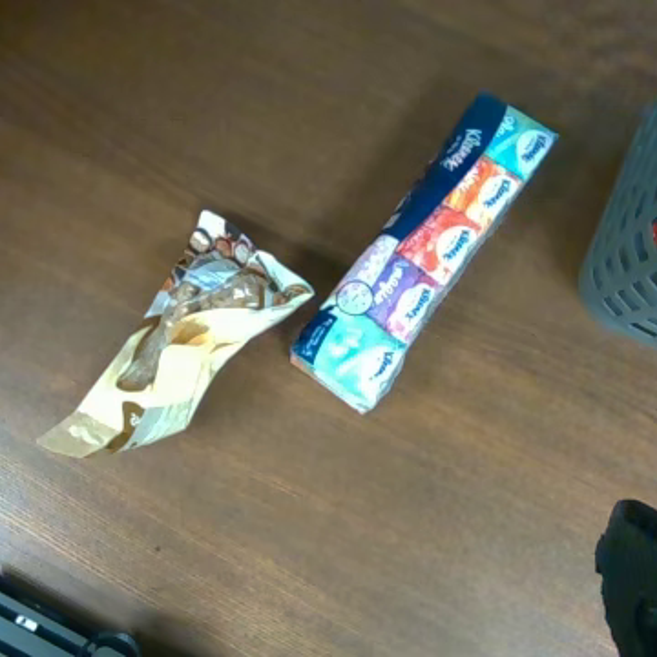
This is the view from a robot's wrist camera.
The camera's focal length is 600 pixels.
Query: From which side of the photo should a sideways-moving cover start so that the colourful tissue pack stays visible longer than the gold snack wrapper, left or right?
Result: left
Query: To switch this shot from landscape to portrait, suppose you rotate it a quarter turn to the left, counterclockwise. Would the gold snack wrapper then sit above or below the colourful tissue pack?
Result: below
